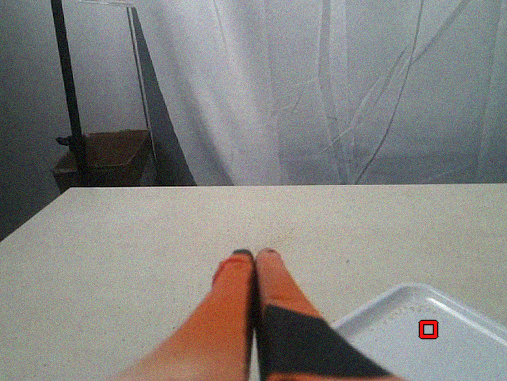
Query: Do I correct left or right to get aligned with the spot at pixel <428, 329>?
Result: right
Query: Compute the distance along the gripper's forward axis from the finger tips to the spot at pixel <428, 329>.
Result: 208 millimetres
